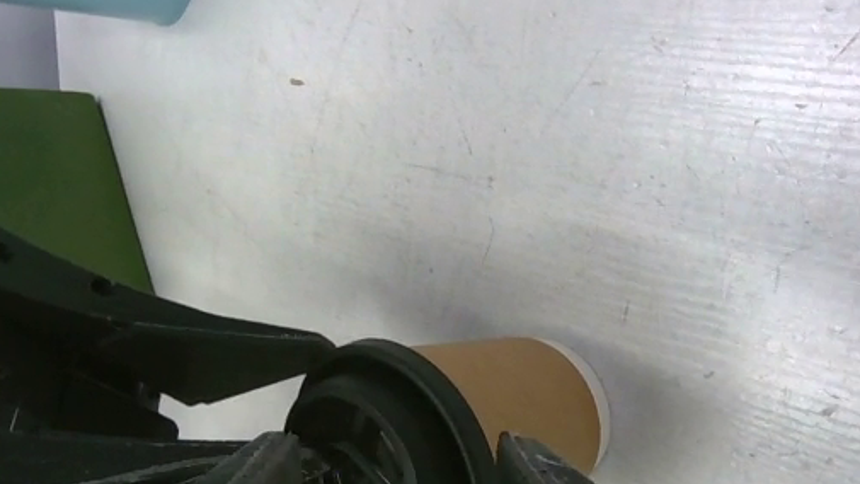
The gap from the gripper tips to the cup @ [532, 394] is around 8.8 centimetres.
